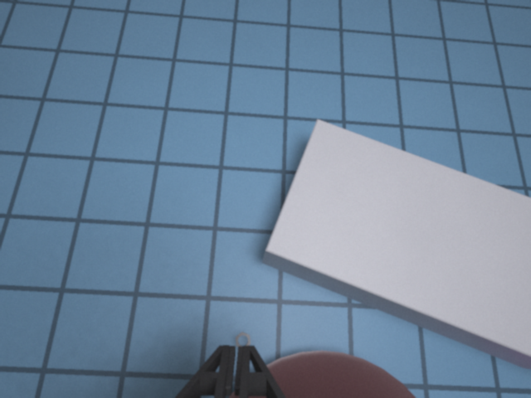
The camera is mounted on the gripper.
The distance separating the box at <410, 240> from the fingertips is 134mm.
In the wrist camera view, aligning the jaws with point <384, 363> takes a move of 93mm right and 81mm down.
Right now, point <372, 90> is 258mm from the gripper tips.
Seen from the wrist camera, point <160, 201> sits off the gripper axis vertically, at 14mm up.
